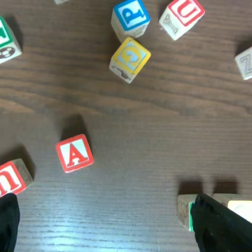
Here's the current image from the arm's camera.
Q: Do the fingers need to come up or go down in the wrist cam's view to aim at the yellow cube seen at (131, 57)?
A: up
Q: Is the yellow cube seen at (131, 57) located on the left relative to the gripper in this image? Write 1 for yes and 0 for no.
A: 0
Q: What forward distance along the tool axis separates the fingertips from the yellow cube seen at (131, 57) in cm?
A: 16.1 cm
